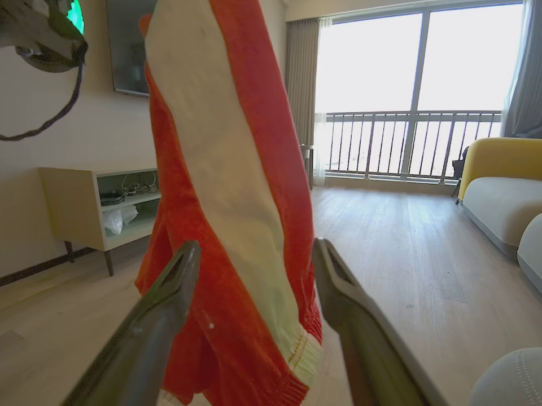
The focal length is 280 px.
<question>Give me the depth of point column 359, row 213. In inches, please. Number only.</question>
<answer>97.1</answer>
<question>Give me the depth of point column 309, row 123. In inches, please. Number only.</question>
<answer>137.4</answer>
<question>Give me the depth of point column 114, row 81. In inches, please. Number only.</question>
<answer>56.9</answer>
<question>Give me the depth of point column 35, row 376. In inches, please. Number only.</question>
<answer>28.9</answer>
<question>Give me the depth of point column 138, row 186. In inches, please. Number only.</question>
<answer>60.3</answer>
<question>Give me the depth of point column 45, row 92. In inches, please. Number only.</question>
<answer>47.0</answer>
